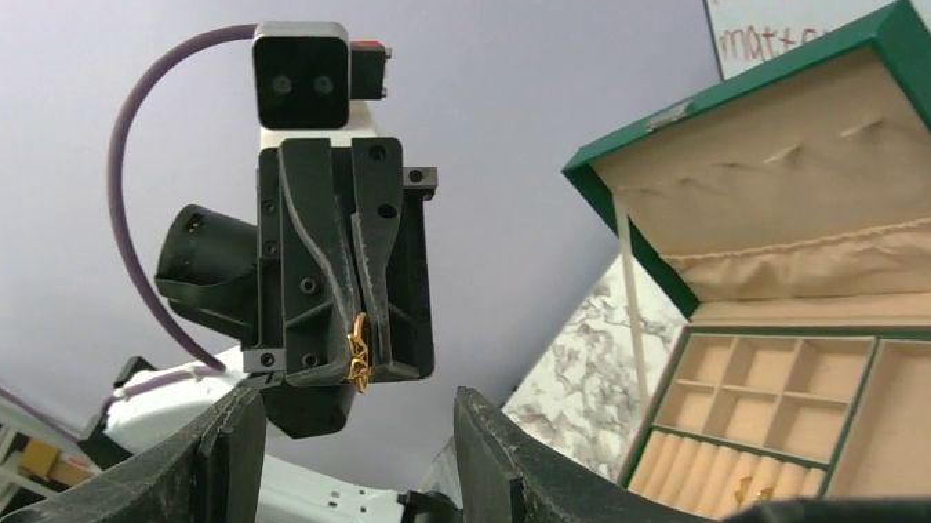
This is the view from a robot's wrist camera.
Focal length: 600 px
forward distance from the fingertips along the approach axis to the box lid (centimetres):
21
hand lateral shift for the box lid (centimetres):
25 to the right
